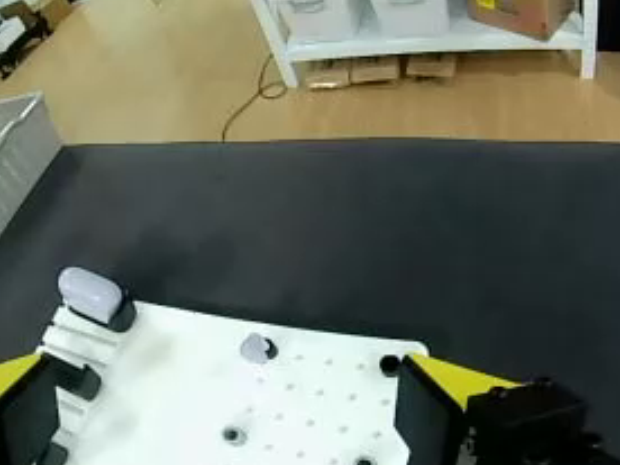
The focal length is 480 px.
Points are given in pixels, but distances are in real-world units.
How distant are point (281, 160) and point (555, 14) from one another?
140.4 cm

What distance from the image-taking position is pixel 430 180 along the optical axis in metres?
0.36

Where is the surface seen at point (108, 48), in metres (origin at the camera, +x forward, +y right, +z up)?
(2.700, -1.274, 1.186)

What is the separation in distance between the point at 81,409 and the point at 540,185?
1.221ft

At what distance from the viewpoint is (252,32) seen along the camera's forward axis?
224.6cm

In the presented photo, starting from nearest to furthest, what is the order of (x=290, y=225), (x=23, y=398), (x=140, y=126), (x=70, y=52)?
(x=23, y=398) → (x=290, y=225) → (x=140, y=126) → (x=70, y=52)

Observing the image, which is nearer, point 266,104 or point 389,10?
point 389,10

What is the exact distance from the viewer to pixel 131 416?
289 mm

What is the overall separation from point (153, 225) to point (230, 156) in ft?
0.32

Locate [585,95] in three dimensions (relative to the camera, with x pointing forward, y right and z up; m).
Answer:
(1.386, 0.960, 0.439)

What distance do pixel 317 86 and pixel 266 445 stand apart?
166.8 cm

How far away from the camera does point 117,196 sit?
17.91 inches

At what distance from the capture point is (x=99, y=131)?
2.08 metres

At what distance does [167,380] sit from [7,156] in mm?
358

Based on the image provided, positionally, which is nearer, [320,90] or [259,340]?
[259,340]

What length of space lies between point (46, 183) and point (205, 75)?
5.728 feet

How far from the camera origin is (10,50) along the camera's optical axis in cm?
313.9

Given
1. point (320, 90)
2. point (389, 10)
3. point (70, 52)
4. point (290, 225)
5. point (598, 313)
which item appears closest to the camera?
point (598, 313)

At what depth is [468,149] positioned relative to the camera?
36.6 centimetres

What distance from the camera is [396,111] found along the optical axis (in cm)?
159.9

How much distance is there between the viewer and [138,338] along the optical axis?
1.082 ft

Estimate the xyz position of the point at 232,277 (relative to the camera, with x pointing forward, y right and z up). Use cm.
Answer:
(35.4, -5.8, -3.4)

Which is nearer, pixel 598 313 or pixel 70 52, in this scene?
pixel 598 313
